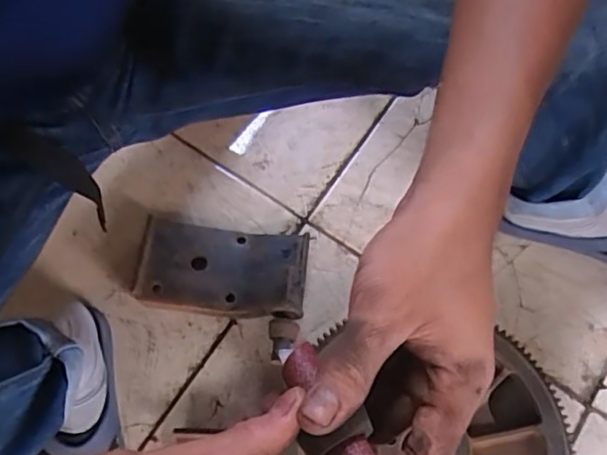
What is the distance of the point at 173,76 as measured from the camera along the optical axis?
46.7cm

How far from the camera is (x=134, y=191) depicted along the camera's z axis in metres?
0.75

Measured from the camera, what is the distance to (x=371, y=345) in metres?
0.22

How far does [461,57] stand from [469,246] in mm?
93

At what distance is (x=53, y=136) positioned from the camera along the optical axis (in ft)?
1.50

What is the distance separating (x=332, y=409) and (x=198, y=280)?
50.4 cm

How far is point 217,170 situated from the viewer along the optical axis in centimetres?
76.3

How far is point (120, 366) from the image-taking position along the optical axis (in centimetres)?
69.4

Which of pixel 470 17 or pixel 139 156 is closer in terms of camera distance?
pixel 470 17

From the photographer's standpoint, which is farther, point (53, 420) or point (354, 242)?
point (354, 242)

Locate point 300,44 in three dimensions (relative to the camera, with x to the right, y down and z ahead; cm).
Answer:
(-0.2, -12.9, 40.8)

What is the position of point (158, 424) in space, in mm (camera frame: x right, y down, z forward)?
(-168, 229, 672)

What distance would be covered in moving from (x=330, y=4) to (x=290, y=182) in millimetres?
396

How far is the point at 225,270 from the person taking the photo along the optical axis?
2.304 feet

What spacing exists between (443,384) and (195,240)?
529mm

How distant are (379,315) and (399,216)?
4.8cm

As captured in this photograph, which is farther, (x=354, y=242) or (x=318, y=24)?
(x=354, y=242)

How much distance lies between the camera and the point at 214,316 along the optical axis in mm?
694

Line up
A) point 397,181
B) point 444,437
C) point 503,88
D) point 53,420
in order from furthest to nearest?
point 397,181 > point 53,420 > point 503,88 > point 444,437

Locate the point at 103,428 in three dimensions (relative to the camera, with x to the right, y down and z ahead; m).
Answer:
(-0.212, 0.213, 0.613)

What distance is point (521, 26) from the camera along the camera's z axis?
257mm

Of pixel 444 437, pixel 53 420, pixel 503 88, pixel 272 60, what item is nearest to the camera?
pixel 444 437

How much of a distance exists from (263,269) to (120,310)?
18.4 centimetres
